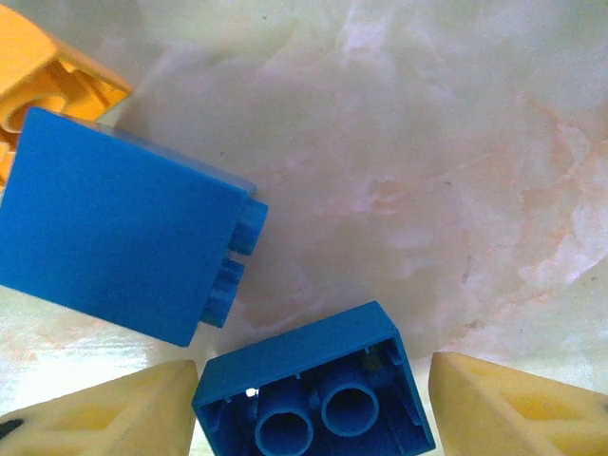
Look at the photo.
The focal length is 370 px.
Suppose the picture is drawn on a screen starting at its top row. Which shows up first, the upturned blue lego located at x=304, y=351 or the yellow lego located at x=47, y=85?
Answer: the yellow lego
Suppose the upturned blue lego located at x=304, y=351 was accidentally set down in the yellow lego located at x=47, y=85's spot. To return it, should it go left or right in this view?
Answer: right
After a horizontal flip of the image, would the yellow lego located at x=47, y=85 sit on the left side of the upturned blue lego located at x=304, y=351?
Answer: no
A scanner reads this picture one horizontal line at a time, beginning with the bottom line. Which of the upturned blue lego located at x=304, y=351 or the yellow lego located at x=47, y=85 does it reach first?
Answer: the upturned blue lego
